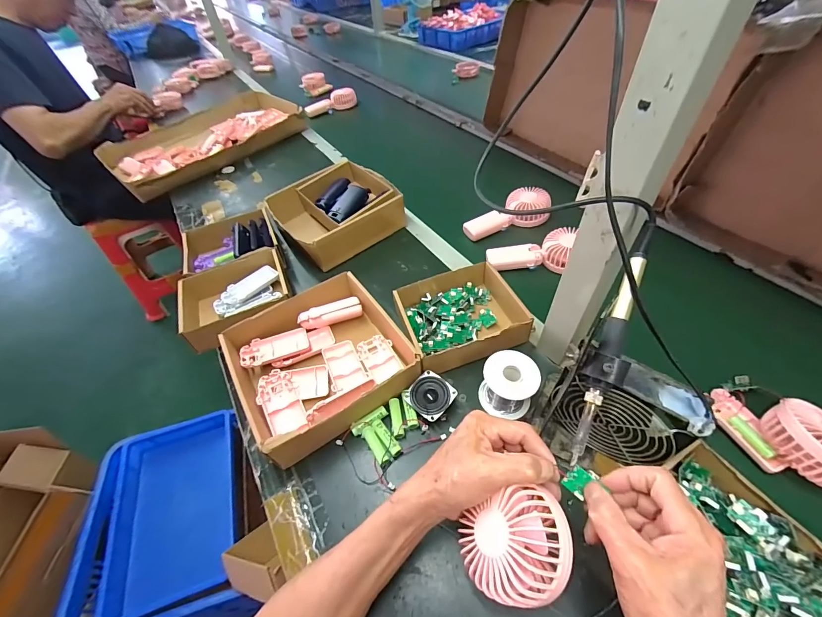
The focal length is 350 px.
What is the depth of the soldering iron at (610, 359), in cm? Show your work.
Opposite edges: (654, 222), (571, 467)
Physical span parallel to the image plane ≈ 21.3 cm
Apparent span = √((654 - 571)² + (467 - 222)²) = 259 px
Depth = focal length · physical span / apparent span = 350 · 21.3 / 259 = 28.8 cm
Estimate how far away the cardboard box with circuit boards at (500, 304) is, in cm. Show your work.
Opposite edges: (412, 347), (526, 306)
Physical span parallel to the image plane ≈ 18.1 cm
Apparent span = √((526 - 412)² + (347 - 306)²) = 121 px
Depth = focal length · physical span / apparent span = 350 · 18.1 / 121 = 52.4 cm
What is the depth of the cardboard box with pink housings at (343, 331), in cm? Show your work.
Opposite edges: (251, 431), (409, 340)
Physical span parallel to the image plane ≈ 25.8 cm
Apparent span = √((409 - 251)² + (431 - 340)²) = 182 px
Depth = focal length · physical span / apparent span = 350 · 25.8 / 182 = 49.6 cm
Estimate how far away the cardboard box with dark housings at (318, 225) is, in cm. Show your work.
Opposite edges: (290, 239), (390, 182)
Physical span parallel to the image plane ≈ 23.5 cm
Apparent span = √((390 - 290)² + (239 - 182)²) = 115 px
Depth = focal length · physical span / apparent span = 350 · 23.5 / 115 = 71.5 cm
